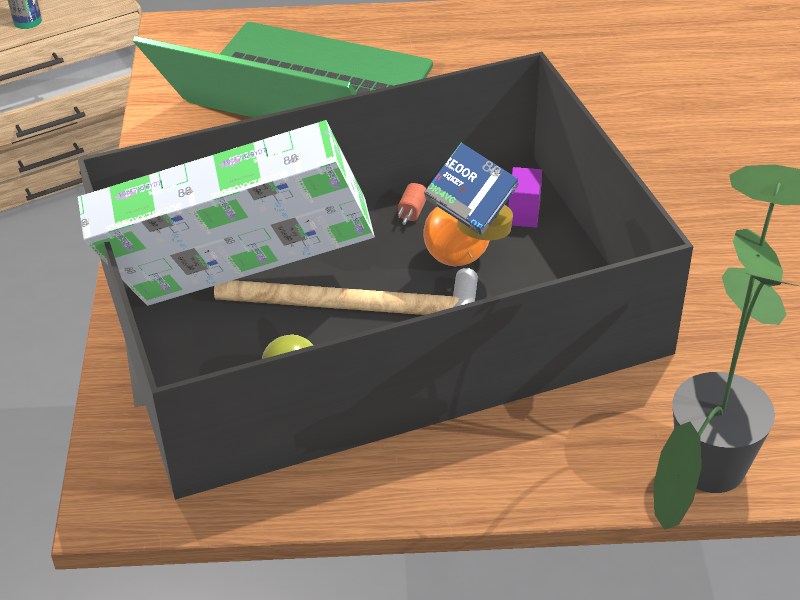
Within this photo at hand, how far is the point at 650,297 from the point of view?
1551mm

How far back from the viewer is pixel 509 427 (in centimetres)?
156.1

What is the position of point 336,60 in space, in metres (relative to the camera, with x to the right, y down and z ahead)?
(-0.094, -0.353, 2.060)

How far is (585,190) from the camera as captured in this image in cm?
175.5

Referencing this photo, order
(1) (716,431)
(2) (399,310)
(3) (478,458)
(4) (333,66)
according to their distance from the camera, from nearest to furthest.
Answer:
(1) (716,431) < (3) (478,458) < (2) (399,310) < (4) (333,66)

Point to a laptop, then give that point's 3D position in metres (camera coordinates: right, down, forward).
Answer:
[275, 83], at (-0.162, -0.281, 1.816)

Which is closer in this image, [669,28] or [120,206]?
[120,206]

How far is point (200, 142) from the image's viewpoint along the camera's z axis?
1.690m

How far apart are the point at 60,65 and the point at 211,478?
1.758 metres

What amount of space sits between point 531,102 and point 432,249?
0.873ft

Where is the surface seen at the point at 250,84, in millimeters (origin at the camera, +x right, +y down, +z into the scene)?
(-198, -286, 1851)

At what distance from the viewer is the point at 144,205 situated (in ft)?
5.014

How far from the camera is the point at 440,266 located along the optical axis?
174.9 centimetres

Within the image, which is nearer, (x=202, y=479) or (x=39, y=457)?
(x=202, y=479)

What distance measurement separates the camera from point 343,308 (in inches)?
66.45

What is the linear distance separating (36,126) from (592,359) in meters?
1.723

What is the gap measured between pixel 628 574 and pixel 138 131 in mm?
1159

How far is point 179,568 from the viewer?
97.57 inches

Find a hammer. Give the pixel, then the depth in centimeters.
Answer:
(350,296), 167.9 centimeters
